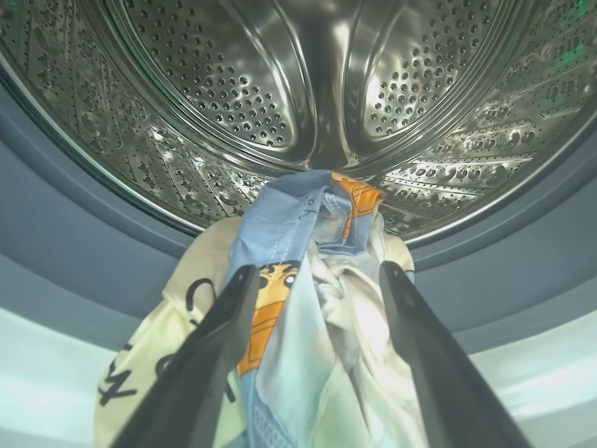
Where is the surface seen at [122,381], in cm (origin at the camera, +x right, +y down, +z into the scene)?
(-7.3, 6.5, 13.3)

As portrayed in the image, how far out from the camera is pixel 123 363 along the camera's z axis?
132 millimetres

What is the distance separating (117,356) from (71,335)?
0.066 feet

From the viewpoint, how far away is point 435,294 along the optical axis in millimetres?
169

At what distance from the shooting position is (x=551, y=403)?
0.526 feet

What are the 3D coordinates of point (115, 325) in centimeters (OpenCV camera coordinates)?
(-7.6, 4.2, 13.4)

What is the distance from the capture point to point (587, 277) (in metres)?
0.117

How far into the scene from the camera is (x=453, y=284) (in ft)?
0.545

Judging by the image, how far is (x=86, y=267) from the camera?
138mm

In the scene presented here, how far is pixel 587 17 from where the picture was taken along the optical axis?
25.2 centimetres

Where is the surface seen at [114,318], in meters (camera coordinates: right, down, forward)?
(-0.077, 0.040, 0.136)

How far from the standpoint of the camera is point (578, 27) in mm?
258

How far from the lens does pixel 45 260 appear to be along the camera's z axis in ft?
0.412
